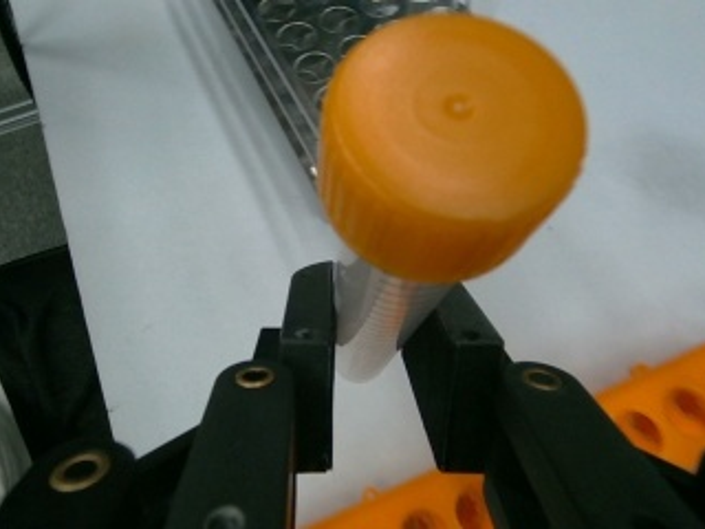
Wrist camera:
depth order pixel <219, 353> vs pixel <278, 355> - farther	pixel <219, 353>
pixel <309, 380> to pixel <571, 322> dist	216 millimetres
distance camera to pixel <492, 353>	75 millimetres
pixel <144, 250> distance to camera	270 millimetres
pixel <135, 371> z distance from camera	242 millimetres
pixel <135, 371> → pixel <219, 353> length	44 millimetres
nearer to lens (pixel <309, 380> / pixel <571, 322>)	pixel <309, 380>
